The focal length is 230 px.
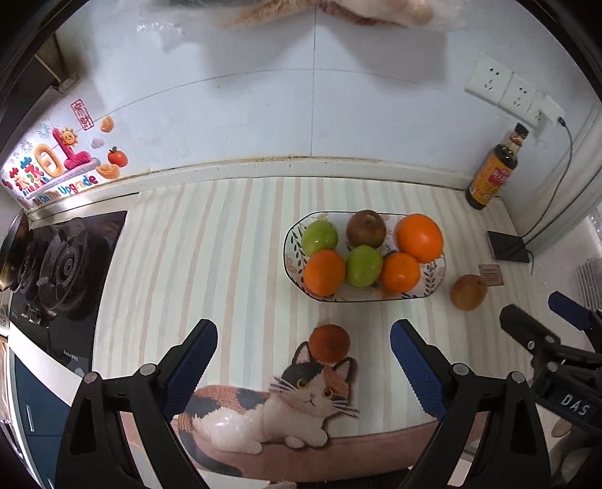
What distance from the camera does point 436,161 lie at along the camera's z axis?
16.47 inches

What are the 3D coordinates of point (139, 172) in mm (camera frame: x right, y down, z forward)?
(-390, -199, 425)

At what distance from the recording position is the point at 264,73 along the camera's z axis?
0.269 metres

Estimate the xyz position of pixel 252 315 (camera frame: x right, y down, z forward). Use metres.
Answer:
(-0.077, 0.091, 0.340)

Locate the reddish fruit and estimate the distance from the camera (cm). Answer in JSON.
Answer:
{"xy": [330, 342], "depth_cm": 27.5}

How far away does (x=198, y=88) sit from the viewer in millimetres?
276

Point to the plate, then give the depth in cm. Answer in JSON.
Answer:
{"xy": [292, 260], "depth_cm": 35.9}

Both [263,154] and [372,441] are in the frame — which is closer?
[372,441]

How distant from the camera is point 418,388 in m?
0.077

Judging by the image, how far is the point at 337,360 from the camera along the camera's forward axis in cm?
27.6

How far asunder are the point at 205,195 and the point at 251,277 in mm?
220

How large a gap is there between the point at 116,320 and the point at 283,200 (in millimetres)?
411

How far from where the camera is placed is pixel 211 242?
15.63 inches

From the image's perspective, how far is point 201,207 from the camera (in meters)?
0.433

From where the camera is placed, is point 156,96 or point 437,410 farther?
point 156,96

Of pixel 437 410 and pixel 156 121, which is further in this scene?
pixel 156 121

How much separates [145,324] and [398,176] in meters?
0.583

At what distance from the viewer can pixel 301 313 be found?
34.2cm

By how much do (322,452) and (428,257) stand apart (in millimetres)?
338
